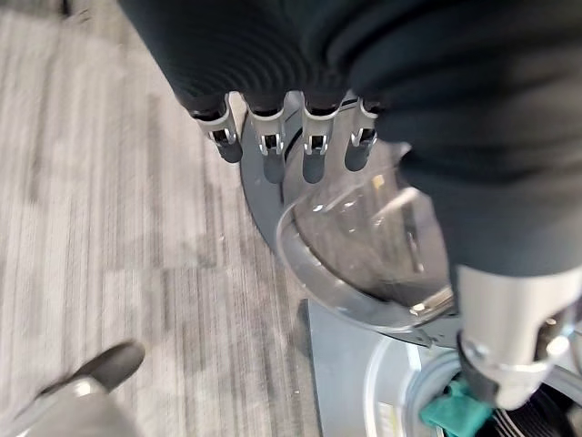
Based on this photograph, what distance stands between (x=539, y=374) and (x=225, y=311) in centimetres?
61.3

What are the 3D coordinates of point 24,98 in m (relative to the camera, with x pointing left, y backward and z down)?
(0.527, -0.542, -0.263)

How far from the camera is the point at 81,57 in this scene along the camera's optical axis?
24.02 inches

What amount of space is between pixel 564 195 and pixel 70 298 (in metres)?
0.675

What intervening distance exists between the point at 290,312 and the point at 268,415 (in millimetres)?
241

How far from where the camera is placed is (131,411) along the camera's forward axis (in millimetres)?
538

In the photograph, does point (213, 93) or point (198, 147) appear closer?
point (213, 93)

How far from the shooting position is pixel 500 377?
0.142 m

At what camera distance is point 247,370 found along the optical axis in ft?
2.200

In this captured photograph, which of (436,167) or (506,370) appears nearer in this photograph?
(436,167)

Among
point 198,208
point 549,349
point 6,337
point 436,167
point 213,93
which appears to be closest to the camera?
point 436,167

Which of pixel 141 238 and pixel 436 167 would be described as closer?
pixel 436 167

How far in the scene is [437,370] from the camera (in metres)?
0.460

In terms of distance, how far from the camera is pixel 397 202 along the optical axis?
33.6 centimetres

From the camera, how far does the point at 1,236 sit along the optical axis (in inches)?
19.28

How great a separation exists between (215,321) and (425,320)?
1.508 ft

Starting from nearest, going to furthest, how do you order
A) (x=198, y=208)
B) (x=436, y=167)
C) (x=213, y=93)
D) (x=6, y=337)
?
(x=436, y=167) → (x=213, y=93) → (x=6, y=337) → (x=198, y=208)

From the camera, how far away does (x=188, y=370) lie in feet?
1.983

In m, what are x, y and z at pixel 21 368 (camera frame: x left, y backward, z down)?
(0.462, -0.471, 0.222)

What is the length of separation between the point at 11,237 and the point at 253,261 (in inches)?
18.06

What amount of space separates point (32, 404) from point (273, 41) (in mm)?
678

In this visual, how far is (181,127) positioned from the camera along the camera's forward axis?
69.8 cm

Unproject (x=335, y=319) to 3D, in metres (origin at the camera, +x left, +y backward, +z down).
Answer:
(-0.081, -0.613, 0.181)
